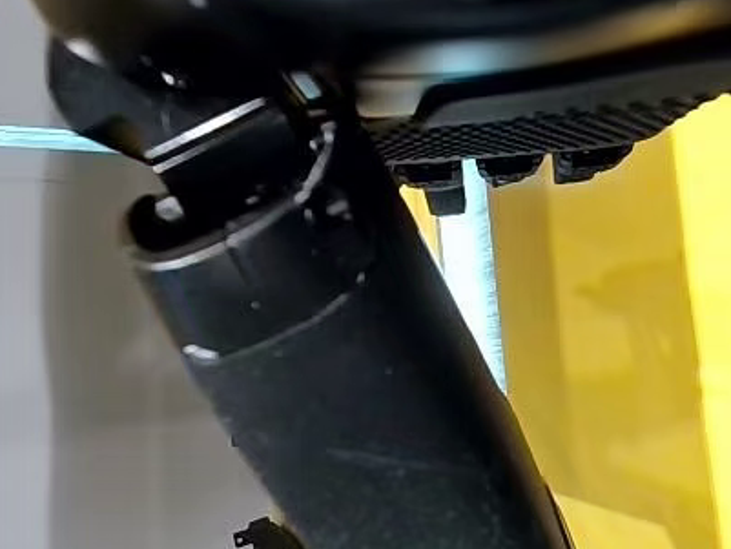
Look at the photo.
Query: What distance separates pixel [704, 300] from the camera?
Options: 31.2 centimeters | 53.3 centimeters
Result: 53.3 centimeters
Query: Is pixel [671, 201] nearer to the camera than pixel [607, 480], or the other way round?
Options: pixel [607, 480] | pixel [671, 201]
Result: pixel [671, 201]
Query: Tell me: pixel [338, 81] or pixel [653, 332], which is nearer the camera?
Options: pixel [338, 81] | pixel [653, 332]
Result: pixel [338, 81]
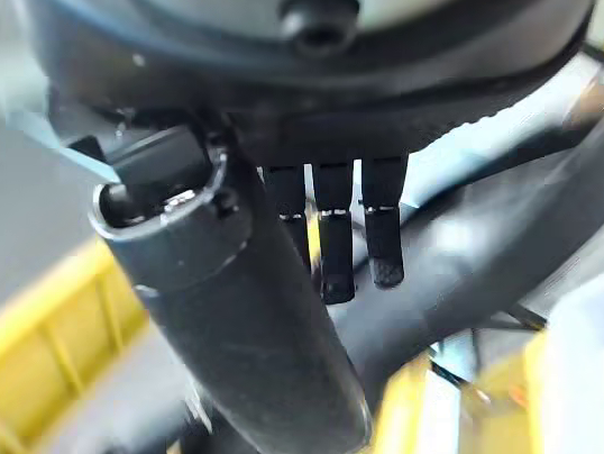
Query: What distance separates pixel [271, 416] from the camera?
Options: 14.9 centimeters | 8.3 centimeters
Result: 8.3 centimeters
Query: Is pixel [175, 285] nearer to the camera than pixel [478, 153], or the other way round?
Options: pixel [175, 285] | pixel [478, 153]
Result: pixel [175, 285]
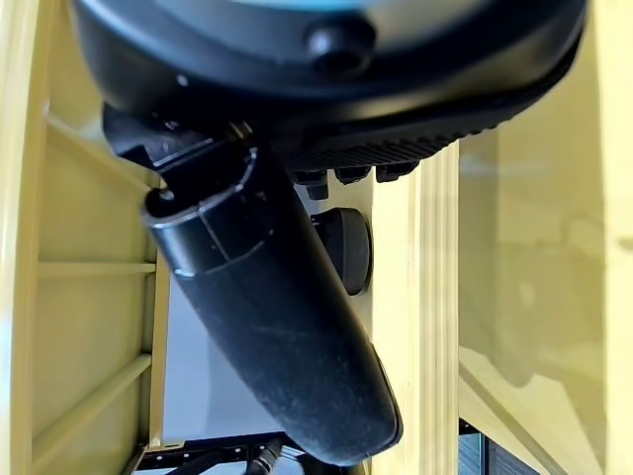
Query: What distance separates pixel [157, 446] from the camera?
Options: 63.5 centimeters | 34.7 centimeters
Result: 63.5 centimeters
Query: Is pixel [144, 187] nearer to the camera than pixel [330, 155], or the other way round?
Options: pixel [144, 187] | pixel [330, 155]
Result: pixel [330, 155]
